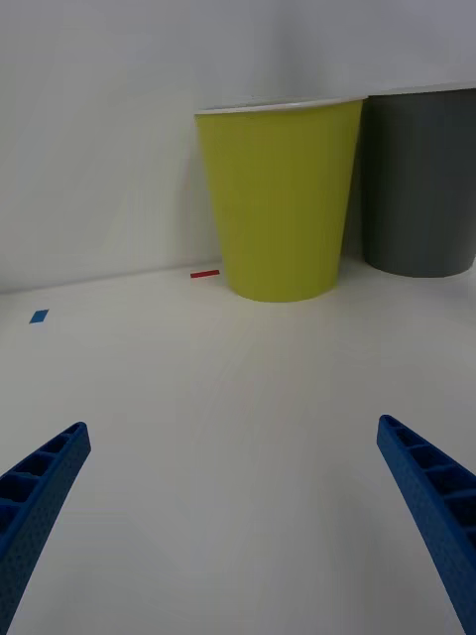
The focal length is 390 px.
Tell me: point (29, 115) or point (305, 497), which is nearer the camera? Point (305, 497).
How far from the camera would you say the light green bin seen at (284, 198) is (cm)? Roughly 43.2 cm.
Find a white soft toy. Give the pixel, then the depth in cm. I don't see the white soft toy anywhere in the frame.
Check which of point (393, 308) and point (408, 419) is farther from the camera. Point (393, 308).
Does point (170, 535) appear deeper in the image than the gray bin? Reply YES or NO. NO.
